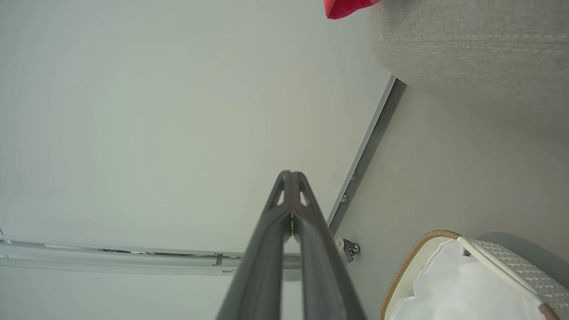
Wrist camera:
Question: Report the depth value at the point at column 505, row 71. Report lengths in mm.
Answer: 160 mm.

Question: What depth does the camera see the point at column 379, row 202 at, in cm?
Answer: 73.1 cm.

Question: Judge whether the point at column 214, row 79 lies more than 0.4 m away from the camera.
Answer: Yep.

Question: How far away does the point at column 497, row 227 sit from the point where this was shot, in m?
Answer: 0.397 m.

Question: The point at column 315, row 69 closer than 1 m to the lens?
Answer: Yep.

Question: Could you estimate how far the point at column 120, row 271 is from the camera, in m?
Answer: 0.692 m.

